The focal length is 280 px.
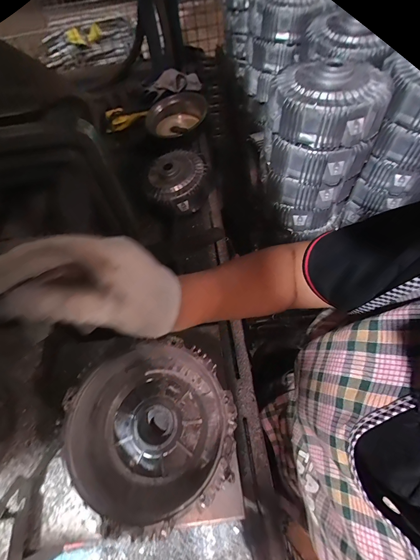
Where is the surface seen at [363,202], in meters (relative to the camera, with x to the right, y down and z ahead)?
(0.356, -0.179, 0.659)

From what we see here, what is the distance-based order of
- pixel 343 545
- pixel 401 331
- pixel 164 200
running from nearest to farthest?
pixel 401 331 < pixel 343 545 < pixel 164 200

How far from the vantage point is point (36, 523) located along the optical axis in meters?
0.35

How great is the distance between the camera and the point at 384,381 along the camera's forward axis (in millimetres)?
206

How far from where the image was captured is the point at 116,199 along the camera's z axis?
499mm

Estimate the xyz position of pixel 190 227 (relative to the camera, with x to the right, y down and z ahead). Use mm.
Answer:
(-50, -134, 720)

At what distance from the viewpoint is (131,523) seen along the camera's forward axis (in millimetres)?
280

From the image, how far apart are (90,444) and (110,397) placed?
0.06 m

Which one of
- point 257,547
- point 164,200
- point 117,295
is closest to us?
point 117,295

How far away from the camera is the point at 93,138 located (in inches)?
16.18

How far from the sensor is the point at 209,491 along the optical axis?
0.950ft

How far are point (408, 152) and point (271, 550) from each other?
0.70 m

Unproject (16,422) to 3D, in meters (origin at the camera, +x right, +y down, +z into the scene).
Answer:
(-0.235, 0.174, 0.346)

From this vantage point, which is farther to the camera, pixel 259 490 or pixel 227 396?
pixel 259 490

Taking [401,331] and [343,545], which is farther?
[343,545]

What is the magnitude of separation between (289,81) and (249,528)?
707 mm

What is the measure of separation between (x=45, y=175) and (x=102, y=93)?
0.49 metres

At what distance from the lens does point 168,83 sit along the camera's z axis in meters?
0.86

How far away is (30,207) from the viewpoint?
0.77 meters

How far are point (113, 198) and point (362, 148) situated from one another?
437 mm

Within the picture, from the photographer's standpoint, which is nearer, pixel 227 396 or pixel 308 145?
pixel 227 396

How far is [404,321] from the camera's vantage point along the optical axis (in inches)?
7.95

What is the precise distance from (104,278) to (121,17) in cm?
186.8
